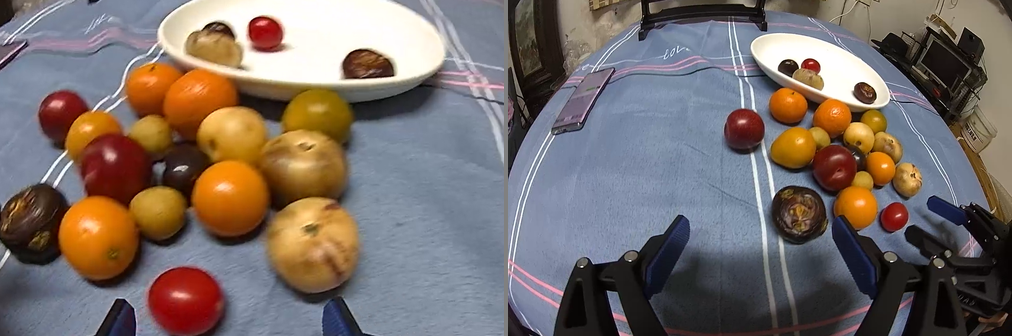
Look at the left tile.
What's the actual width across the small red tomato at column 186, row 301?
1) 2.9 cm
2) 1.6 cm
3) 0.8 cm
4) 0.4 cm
1)

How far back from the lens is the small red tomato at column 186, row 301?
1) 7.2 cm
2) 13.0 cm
2)

